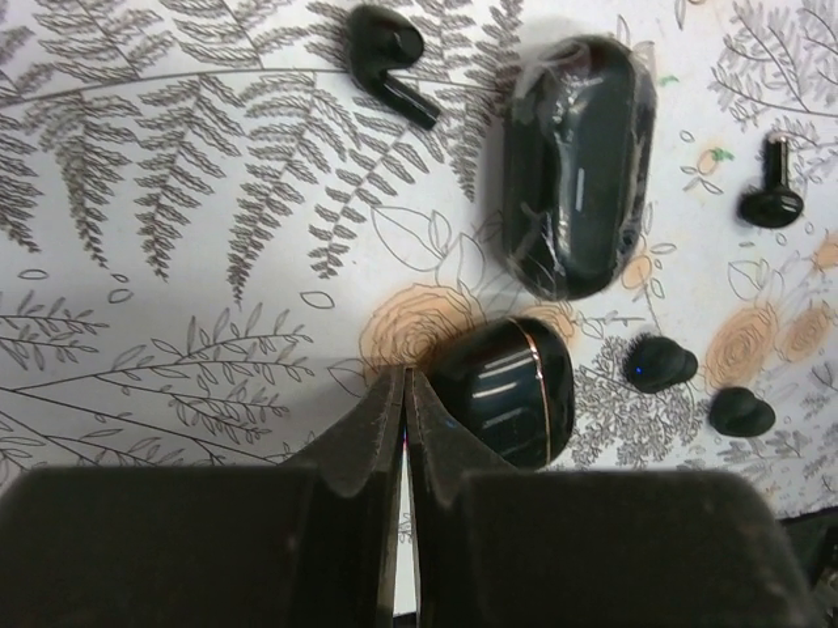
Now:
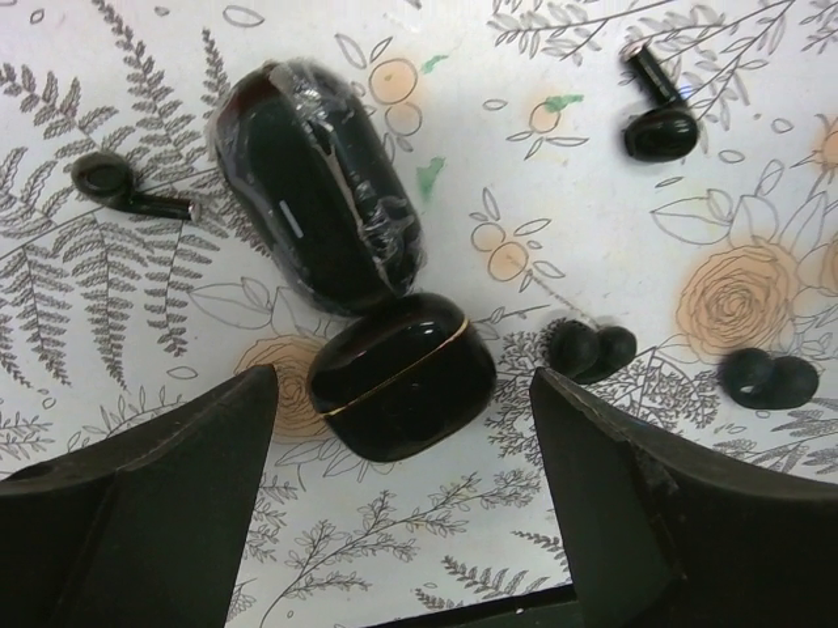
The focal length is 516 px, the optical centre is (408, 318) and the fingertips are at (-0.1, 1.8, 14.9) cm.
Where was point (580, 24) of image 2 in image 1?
[756, 101]
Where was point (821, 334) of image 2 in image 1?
[767, 385]
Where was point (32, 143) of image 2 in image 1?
out of view
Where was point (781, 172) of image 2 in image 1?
[796, 260]
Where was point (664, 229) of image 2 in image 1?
[730, 280]
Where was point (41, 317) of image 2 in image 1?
[174, 175]
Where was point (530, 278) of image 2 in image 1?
[644, 291]
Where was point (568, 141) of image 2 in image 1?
[712, 188]
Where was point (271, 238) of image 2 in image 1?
[551, 201]
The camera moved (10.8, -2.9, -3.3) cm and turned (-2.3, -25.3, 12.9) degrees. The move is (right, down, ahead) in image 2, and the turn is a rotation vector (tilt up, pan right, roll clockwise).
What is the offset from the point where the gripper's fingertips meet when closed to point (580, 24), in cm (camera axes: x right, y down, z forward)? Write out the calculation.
Match in image 1: (756, 101)
Lens distortion: small
Without the rotation = (756, 101) rotated by (2.3, 25.3, -12.9) degrees = (1173, -213)
Disparity in x = 1173 − 580 = 593 px
Pixels from centre = 1173 − 408 = 765 px
Depth = (focal length × move right − pixels from centre × move ahead) ÷ disparity = (516 × 10.8 − 765 × (-3.3)) ÷ 593 = (5572.8 − (-2524.5)) ÷ 593 = 8097.3 ÷ 593 = 13.7 cm
Right of the camera ≈ 4.6 cm
Down from the camera ≈ -8.0 cm
Offset = (right, down, depth) − fingertips = (4.6, -8.0, 13.7) − (-0.1, 1.8, 14.9) = (4.7, -9.8, -1.2) cm
Between the fingers? no
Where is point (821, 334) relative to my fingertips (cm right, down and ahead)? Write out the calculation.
Match in image 1: (767, 385)
Lens distortion: small
Without the rotation = (767, 385) rotated by (2.3, 25.3, -12.9) degrees = (1313, 228)
Disparity in x = 1313 − 821 = 492 px
Pixels from centre = 1313 − 408 = 905 px
Depth = (focal length × move right − pixels from centre × move ahead) ÷ disparity = (516 × 10.8 − 905 × (-3.3)) ÷ 492 = (5572.8 − (-2986.5)) ÷ 492 = 8559.3 ÷ 492 = 17.4 cm
Right of the camera ≈ 14.2 cm
Down from the camera ≈ 0.5 cm
Offset = (right, down, depth) − fingertips = (14.2, 0.5, 17.4) − (-0.1, 1.8, 14.9) = (14.3, -1.3, 2.5) cm
Between the fingers? no
